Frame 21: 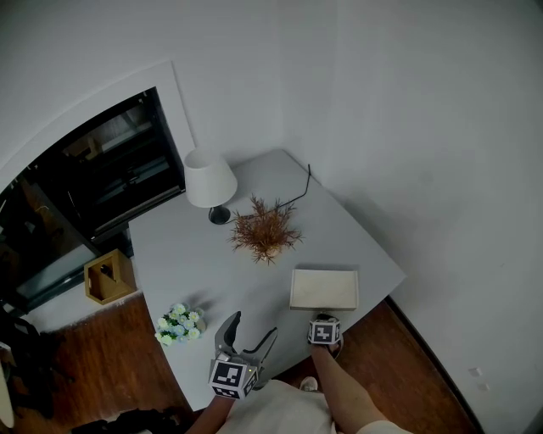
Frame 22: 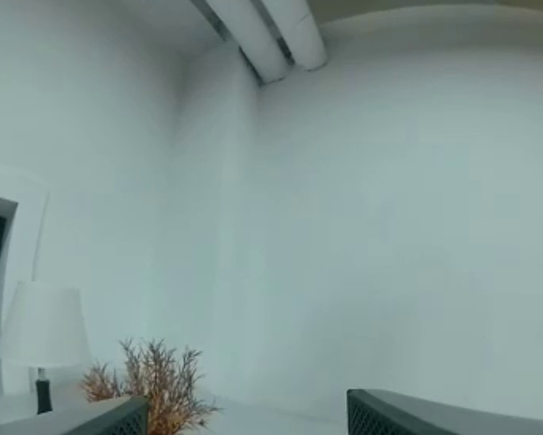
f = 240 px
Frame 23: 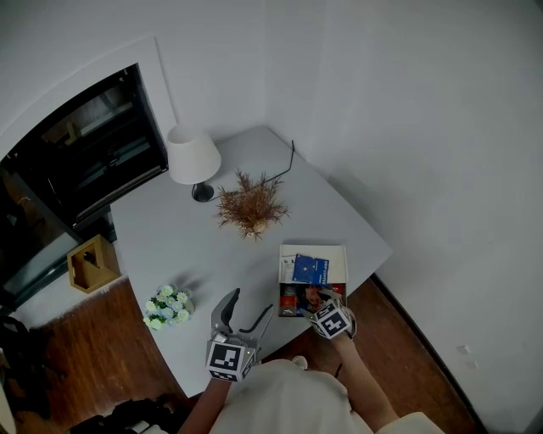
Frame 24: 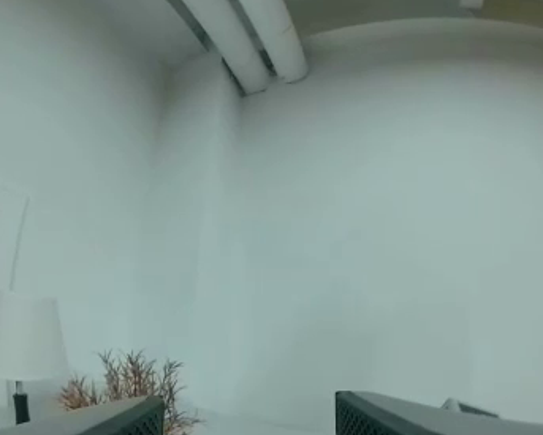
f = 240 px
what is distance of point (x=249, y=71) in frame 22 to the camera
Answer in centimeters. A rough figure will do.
127
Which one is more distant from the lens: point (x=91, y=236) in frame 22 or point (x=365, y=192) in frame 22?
point (x=365, y=192) in frame 22
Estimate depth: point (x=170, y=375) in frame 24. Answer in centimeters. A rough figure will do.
36
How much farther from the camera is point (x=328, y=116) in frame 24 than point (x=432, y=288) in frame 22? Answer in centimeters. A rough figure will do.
40
